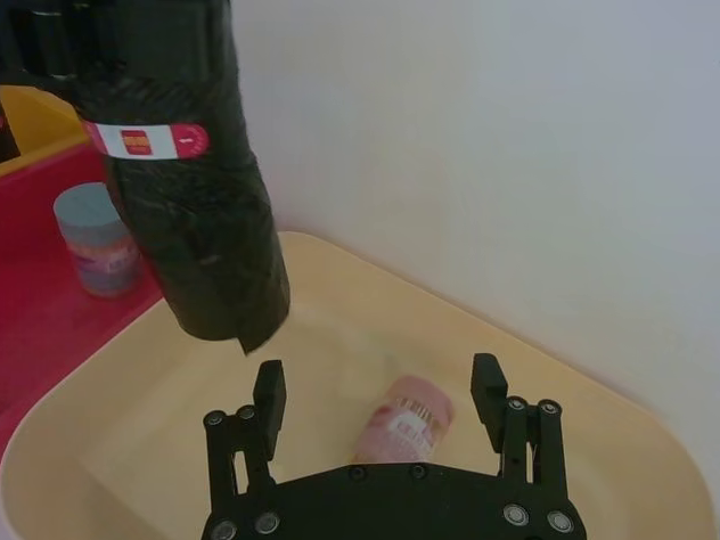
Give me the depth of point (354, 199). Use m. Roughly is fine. 0.34
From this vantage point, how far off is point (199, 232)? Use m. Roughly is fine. 0.14
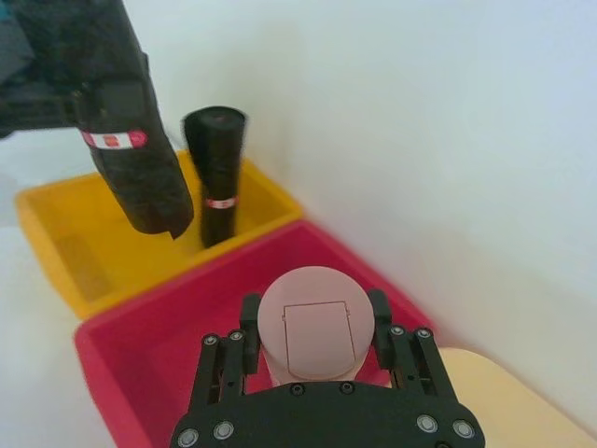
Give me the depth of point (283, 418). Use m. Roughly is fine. 0.10
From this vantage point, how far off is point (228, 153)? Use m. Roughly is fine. 0.35
